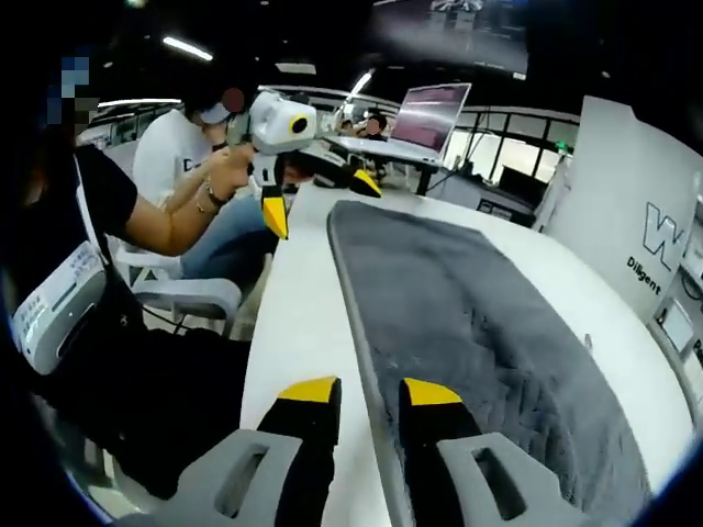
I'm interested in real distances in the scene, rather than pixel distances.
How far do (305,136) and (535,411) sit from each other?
15.03 inches

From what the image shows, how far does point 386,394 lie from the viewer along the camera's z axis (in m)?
0.135

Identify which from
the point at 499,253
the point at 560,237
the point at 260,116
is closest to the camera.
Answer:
the point at 260,116

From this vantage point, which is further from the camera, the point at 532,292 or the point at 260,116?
the point at 532,292

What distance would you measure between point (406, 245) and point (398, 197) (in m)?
0.320

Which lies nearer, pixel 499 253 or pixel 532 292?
pixel 532 292

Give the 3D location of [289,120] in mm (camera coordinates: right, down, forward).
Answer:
(-90, -181, 220)

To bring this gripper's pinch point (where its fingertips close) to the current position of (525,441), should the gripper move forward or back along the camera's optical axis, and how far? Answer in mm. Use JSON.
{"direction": "back", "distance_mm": 24}

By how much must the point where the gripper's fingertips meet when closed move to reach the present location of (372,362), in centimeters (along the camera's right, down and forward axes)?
(-0.6, 0.7, 2.7)

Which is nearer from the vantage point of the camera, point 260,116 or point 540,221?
point 260,116

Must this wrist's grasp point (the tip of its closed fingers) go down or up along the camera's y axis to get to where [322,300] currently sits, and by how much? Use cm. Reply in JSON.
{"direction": "up", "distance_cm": 3.1}

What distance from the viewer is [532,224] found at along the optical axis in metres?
2.141

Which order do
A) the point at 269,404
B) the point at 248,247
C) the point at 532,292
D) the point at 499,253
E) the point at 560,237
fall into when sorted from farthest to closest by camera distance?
the point at 560,237 → the point at 248,247 → the point at 499,253 → the point at 532,292 → the point at 269,404

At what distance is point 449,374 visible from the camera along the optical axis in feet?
0.509

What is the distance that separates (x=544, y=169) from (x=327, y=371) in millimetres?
4018

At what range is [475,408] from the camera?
130 mm

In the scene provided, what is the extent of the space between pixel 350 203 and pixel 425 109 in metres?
0.433

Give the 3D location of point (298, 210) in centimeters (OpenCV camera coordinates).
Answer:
(-11.5, -10.9, 37.8)

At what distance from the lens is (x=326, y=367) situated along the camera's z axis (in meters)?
0.150

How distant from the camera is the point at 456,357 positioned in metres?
0.171

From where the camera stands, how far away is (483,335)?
199 millimetres

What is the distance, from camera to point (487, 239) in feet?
1.473

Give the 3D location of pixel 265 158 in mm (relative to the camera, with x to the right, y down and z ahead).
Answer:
(-126, -145, 247)

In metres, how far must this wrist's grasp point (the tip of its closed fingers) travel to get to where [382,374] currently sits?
0.024

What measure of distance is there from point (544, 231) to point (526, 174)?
148.1 centimetres

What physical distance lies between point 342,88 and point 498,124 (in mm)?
3595

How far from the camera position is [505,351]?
18.3cm
